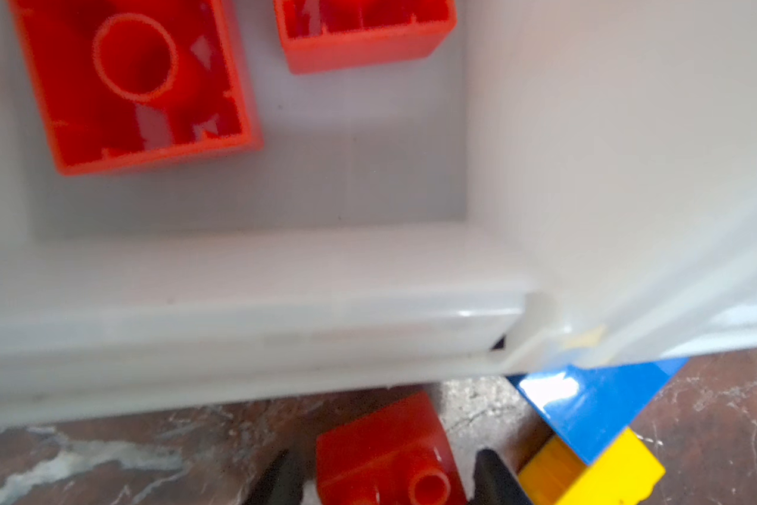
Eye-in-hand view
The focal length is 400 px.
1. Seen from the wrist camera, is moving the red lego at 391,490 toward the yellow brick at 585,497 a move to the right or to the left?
Right
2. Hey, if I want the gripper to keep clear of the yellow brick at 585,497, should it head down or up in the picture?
Up
